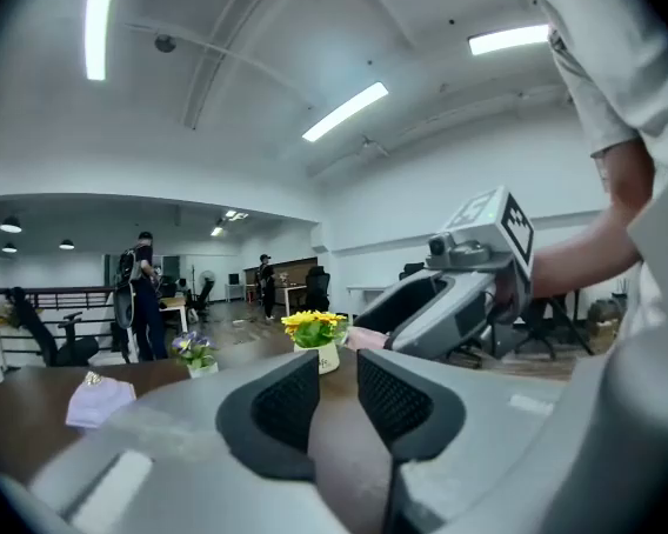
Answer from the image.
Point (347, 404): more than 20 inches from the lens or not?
No.
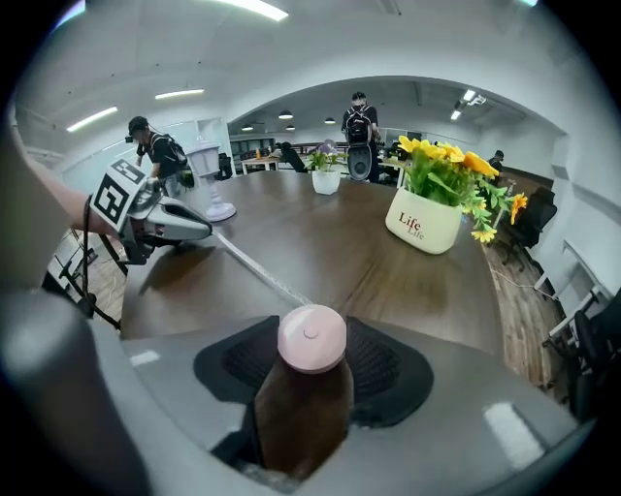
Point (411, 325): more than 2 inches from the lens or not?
Yes.
